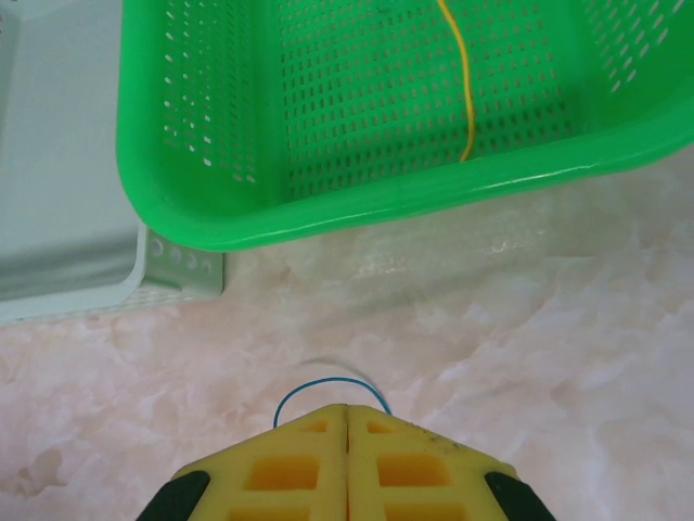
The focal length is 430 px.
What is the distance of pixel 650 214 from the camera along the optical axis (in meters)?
0.213

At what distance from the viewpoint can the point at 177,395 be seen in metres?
0.272

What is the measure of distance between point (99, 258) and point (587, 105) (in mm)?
338

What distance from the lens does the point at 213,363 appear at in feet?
0.886

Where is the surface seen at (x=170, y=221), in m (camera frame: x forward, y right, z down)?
(0.182, -0.076, -0.018)

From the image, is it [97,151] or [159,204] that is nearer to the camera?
[159,204]

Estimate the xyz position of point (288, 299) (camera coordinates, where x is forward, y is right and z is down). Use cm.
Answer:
(26.4, -3.6, 2.1)

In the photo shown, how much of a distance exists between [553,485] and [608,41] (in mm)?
219

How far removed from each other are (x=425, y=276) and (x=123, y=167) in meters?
0.164

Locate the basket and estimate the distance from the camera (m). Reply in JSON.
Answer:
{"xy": [325, 223], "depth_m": 0.160}

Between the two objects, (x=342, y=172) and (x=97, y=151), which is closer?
(x=342, y=172)

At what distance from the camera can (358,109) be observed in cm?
27.6

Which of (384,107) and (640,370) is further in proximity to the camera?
(384,107)

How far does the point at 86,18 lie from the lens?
1.272ft

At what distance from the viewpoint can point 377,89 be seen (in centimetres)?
27.5

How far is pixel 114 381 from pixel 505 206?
27.7 centimetres

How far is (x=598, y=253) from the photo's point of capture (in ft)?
0.711

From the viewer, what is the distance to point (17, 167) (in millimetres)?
370
